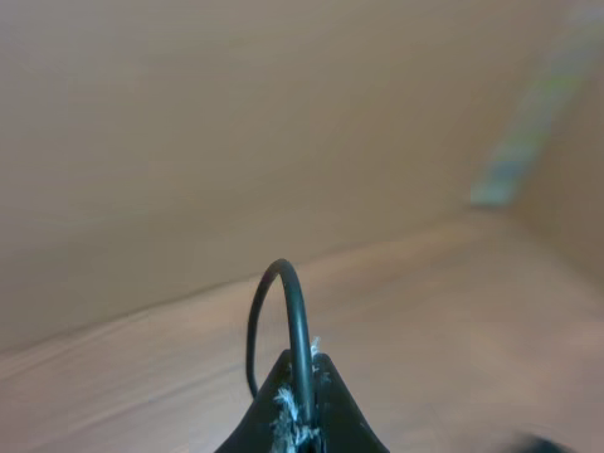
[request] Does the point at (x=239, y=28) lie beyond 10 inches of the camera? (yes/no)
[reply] Yes.
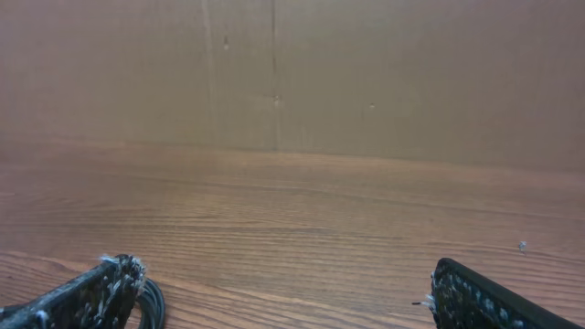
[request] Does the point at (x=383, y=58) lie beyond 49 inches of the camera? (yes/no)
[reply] No.
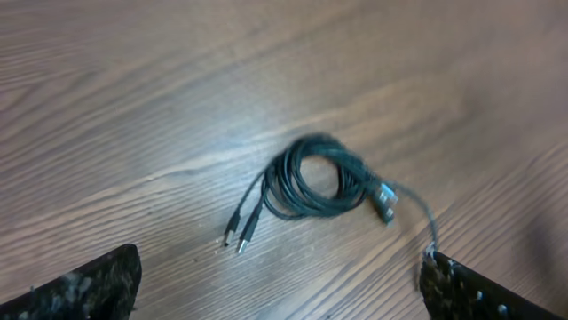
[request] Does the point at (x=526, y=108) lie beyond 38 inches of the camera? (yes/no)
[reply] No.
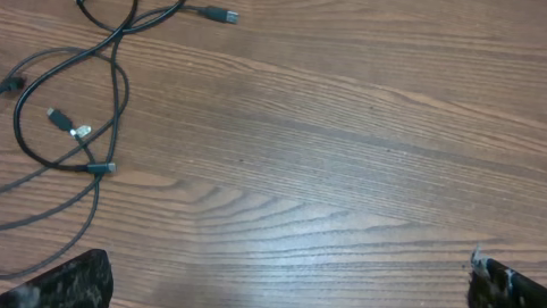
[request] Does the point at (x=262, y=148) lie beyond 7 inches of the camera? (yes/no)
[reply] Yes.
